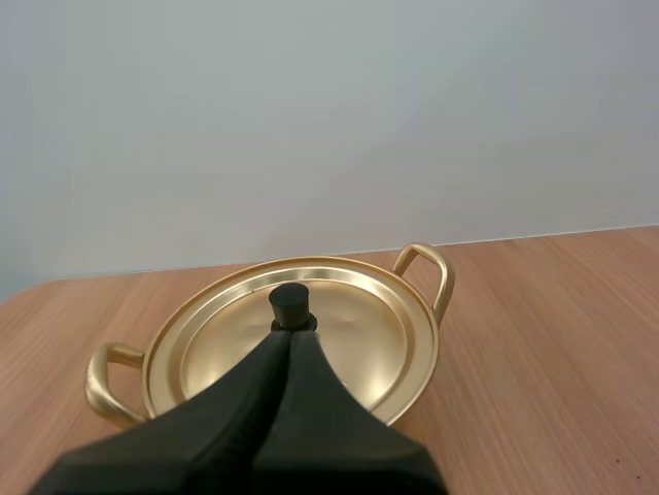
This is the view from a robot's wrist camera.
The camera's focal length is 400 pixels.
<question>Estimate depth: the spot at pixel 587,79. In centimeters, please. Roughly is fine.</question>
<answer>Depth: 37 cm.</answer>
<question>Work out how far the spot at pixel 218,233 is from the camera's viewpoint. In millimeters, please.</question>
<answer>I'd estimate 429 mm.</answer>
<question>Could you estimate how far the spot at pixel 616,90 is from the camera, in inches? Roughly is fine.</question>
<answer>About 15 in.</answer>
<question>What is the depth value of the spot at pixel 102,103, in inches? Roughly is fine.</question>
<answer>14 in or so.</answer>
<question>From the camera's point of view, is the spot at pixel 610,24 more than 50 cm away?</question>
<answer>nope</answer>
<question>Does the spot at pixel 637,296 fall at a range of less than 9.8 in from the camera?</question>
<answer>nope</answer>
